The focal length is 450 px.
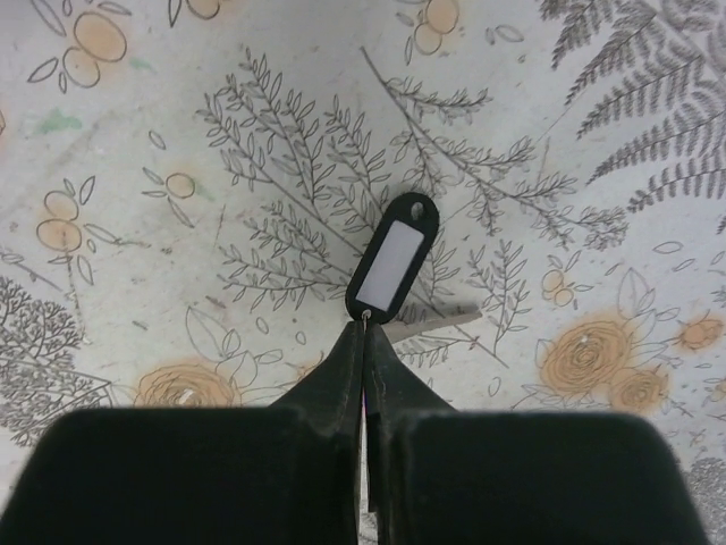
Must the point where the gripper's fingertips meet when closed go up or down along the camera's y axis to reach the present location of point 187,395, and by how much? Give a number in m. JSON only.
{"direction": "down", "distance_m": 0.028}

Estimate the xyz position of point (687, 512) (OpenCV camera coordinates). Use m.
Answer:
(0.022, 0.016, 0.030)

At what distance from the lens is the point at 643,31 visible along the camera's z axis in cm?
13.7

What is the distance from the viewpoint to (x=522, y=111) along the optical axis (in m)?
0.143

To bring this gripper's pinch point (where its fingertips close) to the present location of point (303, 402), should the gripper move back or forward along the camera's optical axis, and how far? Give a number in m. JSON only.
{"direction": "back", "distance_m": 0.069}

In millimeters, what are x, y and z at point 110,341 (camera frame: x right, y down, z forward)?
(-92, 23, 158)

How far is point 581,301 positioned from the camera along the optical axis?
0.182 m

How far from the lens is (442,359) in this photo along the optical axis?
0.605 feet

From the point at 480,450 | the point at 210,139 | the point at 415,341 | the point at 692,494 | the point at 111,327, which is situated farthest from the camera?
the point at 692,494

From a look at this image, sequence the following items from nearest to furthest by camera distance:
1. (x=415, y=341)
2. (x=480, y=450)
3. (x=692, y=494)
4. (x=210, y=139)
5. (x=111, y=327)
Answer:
(x=480, y=450), (x=210, y=139), (x=111, y=327), (x=415, y=341), (x=692, y=494)

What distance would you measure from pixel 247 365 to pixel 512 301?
0.107 m

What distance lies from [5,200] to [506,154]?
15.7 cm

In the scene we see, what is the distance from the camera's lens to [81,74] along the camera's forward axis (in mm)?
120

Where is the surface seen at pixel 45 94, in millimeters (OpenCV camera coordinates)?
(-88, -50, 121)

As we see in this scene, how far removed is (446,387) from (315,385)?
0.114 m

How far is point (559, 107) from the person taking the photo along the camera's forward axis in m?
0.144

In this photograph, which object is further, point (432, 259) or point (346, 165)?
point (432, 259)

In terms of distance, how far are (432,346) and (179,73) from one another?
130 mm

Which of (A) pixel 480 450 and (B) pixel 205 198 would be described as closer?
(A) pixel 480 450

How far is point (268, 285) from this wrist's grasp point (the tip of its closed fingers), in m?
0.038

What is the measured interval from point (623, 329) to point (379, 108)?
0.143 metres

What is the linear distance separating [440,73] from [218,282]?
0.099 meters

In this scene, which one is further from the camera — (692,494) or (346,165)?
(692,494)

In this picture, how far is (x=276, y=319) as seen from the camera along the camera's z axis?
0.538ft

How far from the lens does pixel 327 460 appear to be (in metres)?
0.047

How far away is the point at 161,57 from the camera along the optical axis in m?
0.121

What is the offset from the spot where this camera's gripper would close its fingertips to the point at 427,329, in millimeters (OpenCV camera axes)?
(24, 2, 27)
